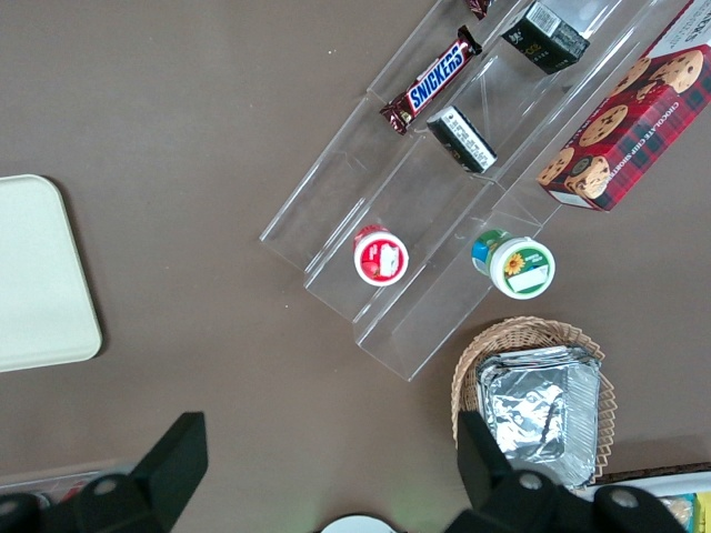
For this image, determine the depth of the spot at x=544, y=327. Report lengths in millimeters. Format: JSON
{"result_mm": 599}

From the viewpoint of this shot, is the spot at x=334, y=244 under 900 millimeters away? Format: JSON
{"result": true}

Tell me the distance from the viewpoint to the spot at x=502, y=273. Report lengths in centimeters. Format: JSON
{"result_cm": 37.4}

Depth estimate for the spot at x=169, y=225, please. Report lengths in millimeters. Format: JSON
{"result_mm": 573}

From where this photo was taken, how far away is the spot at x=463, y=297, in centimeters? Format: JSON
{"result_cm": 52.6}

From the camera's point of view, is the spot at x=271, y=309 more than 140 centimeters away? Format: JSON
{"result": false}

